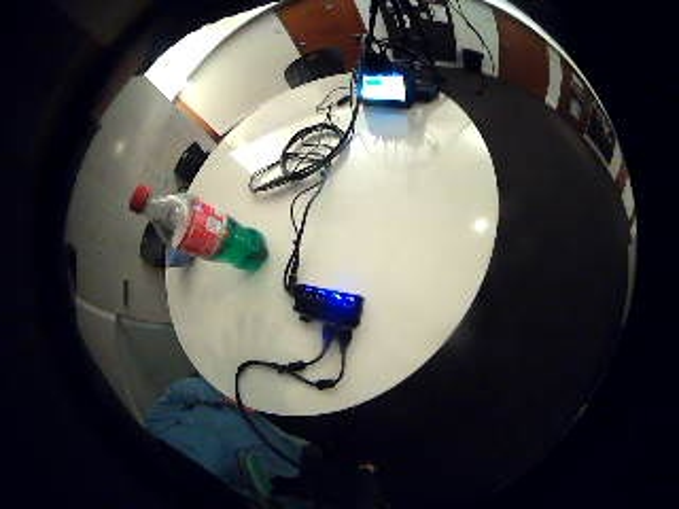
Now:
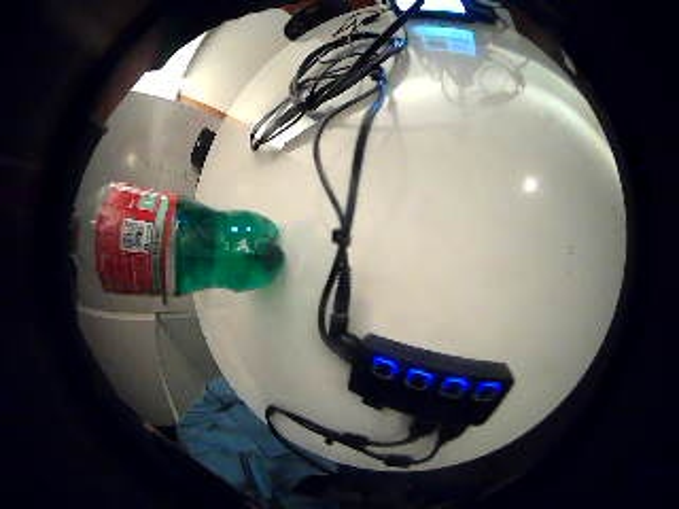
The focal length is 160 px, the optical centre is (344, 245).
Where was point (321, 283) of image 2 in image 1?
[285, 264]
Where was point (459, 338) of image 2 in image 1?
[343, 286]
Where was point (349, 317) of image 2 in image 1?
[297, 276]
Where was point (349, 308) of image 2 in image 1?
[297, 272]
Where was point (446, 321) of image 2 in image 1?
[337, 278]
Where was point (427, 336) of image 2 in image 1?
[330, 285]
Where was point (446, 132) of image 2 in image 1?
[348, 201]
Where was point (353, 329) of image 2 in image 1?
[299, 286]
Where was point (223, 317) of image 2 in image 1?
[210, 301]
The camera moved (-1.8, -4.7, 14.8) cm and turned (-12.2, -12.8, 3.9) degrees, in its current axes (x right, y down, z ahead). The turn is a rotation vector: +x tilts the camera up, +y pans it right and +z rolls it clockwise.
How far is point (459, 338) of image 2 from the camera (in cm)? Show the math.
Same point in image 1: (343, 286)
Lens distortion: too large to triangulate
Estimated depth ~ 7.3 cm
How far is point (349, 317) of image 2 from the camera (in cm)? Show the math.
Same point in image 1: (297, 276)
Lens distortion: small
Corrected for the turn = (297, 276) rotated by (12.2, 12.8, -3.9) degrees = (336, 243)
Disparity in y = 243 - 317 = -74 px
Pixels from centre = 243 - 245 = -2 px
Depth = (focal length * move down - pixels from centre * move ahead) / disparity = (160 * (-4.7) - (-2) * 14.8) / (-74) = (-752 - (-29.6)) / (-74) = -722.4 / (-74) = 9.8 cm
